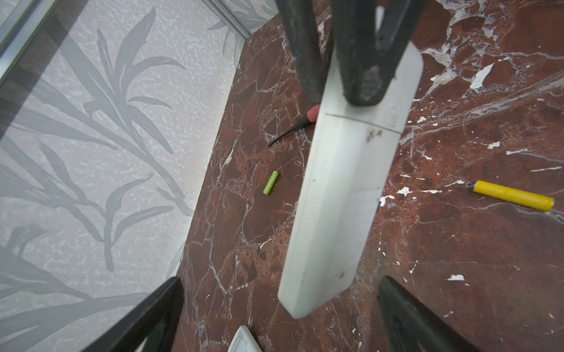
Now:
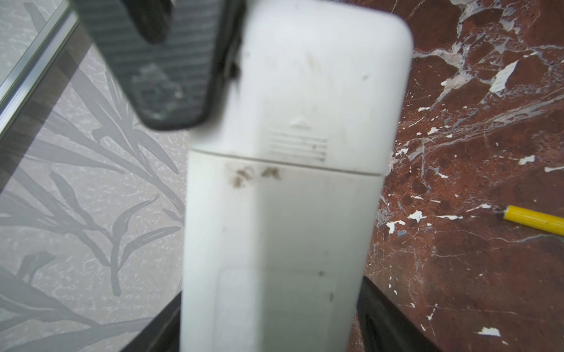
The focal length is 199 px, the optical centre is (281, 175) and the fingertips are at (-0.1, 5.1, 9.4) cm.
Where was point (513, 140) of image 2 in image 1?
[484, 129]
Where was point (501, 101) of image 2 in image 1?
[478, 97]
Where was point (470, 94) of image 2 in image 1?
[454, 89]
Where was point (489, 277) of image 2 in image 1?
[459, 237]
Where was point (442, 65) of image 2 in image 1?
[432, 63]
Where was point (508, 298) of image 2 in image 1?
[472, 251]
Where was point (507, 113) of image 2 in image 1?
[482, 107]
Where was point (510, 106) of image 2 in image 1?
[484, 101]
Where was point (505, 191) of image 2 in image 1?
[476, 170]
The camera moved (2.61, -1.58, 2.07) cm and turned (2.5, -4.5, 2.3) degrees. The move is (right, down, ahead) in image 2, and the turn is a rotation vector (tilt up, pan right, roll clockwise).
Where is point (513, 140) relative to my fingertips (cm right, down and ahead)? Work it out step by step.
In image 1: (484, 129)
Lens distortion: small, but non-square pixels can throw off triangulation
Depth by eye ≈ 15.6 cm
Right of the camera ≈ 18.3 cm
Down from the camera ≈ -2.6 cm
From the fingertips = (right, down, depth) - fingertips = (18.3, -2.6, 15.6) - (-0.1, 5.1, 9.4) = (18.4, -7.7, 6.2) cm
Is that point where the fingertips would close? no
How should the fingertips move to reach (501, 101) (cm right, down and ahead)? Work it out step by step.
In image 1: (478, 97)
Lens distortion: small
Corrected for the turn = (478, 97) rotated by (-2.5, 4.5, -2.3) degrees = (504, 92)
Disparity in y = 92 - 101 = -9 px, too small to triangulate
Depth by eye ≈ 16.8 cm
Right of the camera ≈ 18.7 cm
Down from the camera ≈ -5.8 cm
From the fingertips = (right, down, depth) - fingertips = (18.7, -5.8, 16.8) - (-0.1, 5.1, 9.4) = (18.8, -10.9, 7.4) cm
Is that point where the fingertips would close? no
